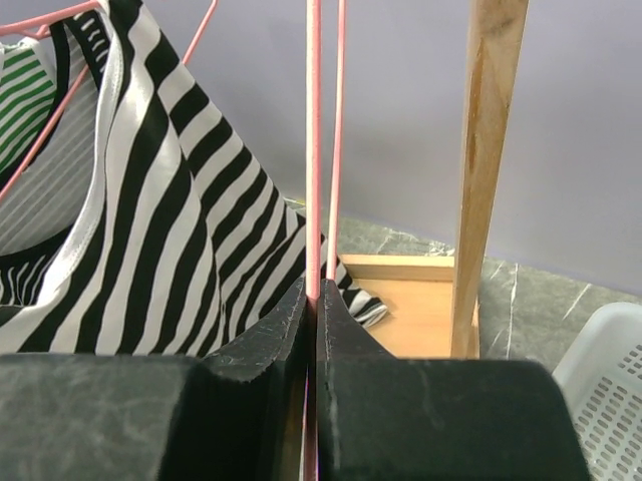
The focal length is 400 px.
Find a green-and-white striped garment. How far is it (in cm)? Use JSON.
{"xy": [27, 87], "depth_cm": 35.4}
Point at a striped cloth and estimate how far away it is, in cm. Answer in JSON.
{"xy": [184, 248], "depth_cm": 35.0}
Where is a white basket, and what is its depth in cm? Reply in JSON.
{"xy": [598, 375], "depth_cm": 45.7}
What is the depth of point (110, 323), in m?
0.288
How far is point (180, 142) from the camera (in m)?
0.344
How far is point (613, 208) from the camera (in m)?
0.421
